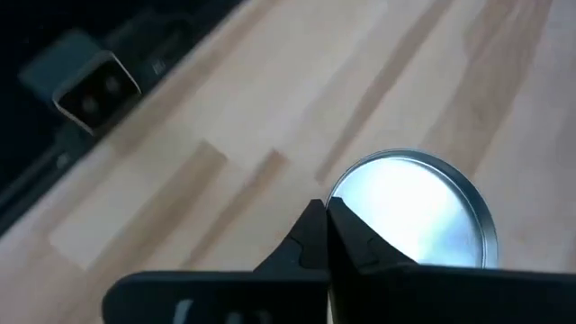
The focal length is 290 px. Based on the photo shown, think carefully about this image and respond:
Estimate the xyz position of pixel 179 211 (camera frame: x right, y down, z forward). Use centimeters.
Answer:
(-7.1, 2.9, 18.3)

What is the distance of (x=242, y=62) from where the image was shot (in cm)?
21.2

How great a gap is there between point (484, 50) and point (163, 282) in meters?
0.283

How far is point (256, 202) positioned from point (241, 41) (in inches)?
4.73

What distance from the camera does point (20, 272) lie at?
167mm

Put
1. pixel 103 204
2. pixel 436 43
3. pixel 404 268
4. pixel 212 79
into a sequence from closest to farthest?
1. pixel 404 268
2. pixel 103 204
3. pixel 212 79
4. pixel 436 43

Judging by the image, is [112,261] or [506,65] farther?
[506,65]

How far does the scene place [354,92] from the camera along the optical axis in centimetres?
21.4

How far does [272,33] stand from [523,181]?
0.214 m

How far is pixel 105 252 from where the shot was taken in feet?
0.569

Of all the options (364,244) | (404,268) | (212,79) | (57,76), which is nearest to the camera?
(404,268)

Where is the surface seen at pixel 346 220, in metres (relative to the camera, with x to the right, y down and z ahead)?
(0.016, 0.016, 0.085)

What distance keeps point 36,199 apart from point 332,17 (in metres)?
0.239

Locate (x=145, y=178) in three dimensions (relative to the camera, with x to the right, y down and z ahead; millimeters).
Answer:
(-95, 9, 186)

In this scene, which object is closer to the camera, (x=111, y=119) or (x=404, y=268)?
(x=404, y=268)

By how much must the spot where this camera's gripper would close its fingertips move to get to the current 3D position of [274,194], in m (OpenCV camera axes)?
(-0.023, 0.001, 0.082)

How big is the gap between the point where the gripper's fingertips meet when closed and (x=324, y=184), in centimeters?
8.7

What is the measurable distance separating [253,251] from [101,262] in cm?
9.0

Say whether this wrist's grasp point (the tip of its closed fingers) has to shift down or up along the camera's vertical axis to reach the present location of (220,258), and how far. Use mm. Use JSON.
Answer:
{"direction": "down", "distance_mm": 39}

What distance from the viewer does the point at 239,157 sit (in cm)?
19.5

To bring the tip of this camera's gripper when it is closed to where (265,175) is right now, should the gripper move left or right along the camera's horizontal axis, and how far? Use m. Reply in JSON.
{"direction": "left", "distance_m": 0.029}

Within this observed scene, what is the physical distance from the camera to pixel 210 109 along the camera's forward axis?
0.661 feet

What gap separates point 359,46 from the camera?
22.4 cm

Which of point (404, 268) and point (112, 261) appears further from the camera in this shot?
point (112, 261)

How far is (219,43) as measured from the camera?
0.215 meters

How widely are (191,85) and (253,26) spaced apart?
66mm

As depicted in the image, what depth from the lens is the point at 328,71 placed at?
21.7 centimetres
